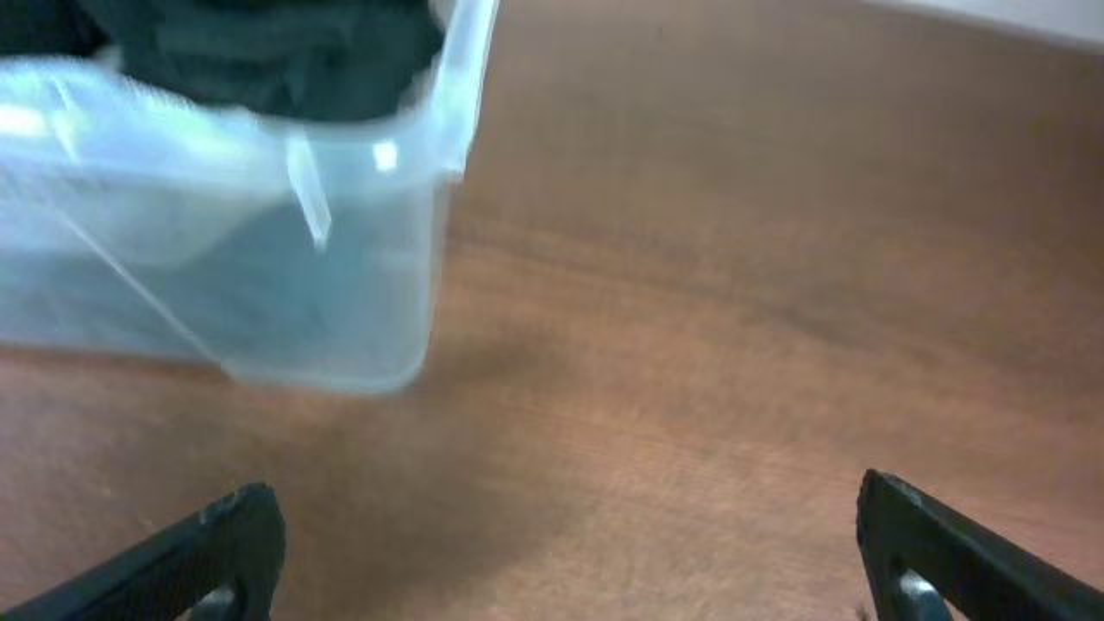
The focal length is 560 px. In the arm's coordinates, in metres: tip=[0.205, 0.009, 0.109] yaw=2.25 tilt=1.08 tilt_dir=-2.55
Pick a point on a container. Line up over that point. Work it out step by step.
Container: at (225, 233)
Where the gripper would land: (494, 618)
Error right in the picture: about -0.079 m
Error up in the picture: about 0.069 m
Picture right, in the arm's axes = (cos(yaw), sin(yaw)) = (cos(2.25), sin(2.25)) = (-0.628, 0.778)
Picture up, in the arm's axes = (-sin(yaw), cos(yaw)) = (-0.778, -0.628)
Move = error right * picture right + error up * picture up = -0.079 * (-0.628, 0.778) + 0.069 * (-0.778, -0.628) = (-0.004, -0.105) m
Target = tip + move = (0.205, 0.009) + (-0.004, -0.105) = (0.201, -0.096) m
Distance to move = sqrt((-0.004)^2 + (-0.105)^2) = 0.105 m
Lined up before the move (within 0.02 m)? 0.105 >= 0.02, so no
